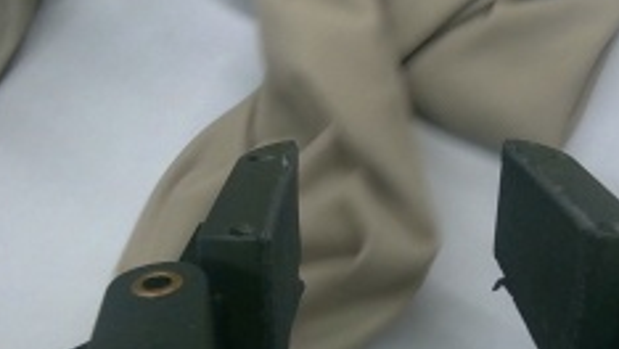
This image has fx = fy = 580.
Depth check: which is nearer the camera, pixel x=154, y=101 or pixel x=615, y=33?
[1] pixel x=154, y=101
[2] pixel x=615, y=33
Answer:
[2]
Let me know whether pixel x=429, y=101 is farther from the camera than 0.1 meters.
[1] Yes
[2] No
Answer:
[1]
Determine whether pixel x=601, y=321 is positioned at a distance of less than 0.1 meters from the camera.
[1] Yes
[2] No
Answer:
[1]
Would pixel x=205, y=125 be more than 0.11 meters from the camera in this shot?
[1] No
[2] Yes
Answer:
[2]
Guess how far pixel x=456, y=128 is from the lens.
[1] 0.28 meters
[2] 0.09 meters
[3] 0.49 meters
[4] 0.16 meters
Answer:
[4]
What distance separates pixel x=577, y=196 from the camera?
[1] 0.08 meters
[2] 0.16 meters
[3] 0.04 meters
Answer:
[1]
